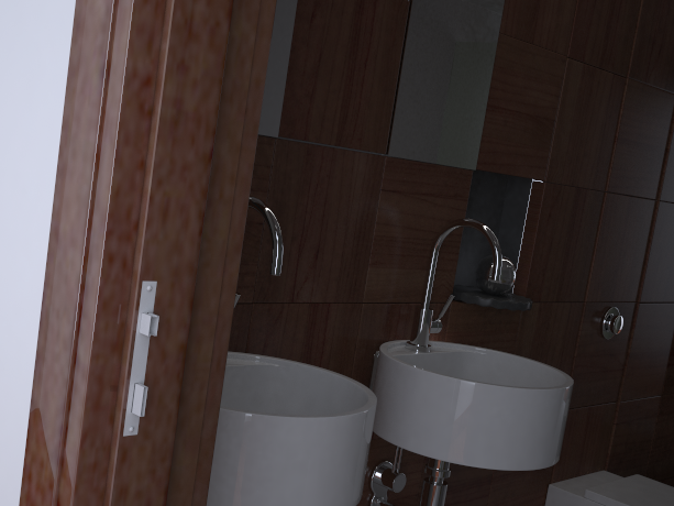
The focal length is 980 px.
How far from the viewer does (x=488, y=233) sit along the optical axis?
6.75 feet

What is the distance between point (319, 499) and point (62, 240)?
30.4 inches

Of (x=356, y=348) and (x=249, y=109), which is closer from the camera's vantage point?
(x=249, y=109)

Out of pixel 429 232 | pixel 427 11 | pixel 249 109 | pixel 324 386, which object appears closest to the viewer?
pixel 249 109

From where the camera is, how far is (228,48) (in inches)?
34.8

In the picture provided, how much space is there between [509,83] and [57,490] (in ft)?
5.73

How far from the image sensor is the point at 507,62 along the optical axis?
2318mm

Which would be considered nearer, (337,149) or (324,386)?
(324,386)

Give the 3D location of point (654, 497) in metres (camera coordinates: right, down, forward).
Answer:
(0.91, 0.70, 2.76)

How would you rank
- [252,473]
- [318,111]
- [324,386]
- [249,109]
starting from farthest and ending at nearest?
1. [318,111]
2. [324,386]
3. [252,473]
4. [249,109]

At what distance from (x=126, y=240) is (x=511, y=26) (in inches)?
66.2

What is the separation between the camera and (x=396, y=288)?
7.12 ft

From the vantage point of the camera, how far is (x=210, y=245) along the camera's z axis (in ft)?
2.98

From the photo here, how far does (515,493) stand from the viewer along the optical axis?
270 centimetres

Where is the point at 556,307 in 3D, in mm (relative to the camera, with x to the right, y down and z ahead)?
(605, 150, 2681)

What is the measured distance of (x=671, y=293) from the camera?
10.4 ft

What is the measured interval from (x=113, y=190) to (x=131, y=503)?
0.28 m

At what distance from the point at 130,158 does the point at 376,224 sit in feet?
4.27

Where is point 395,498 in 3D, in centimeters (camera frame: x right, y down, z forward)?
(14, 59, 231)

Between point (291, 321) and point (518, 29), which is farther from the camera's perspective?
point (518, 29)

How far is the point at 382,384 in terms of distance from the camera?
2.01 metres

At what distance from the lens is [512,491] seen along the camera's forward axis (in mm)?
2691

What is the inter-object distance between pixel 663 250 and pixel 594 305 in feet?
1.31
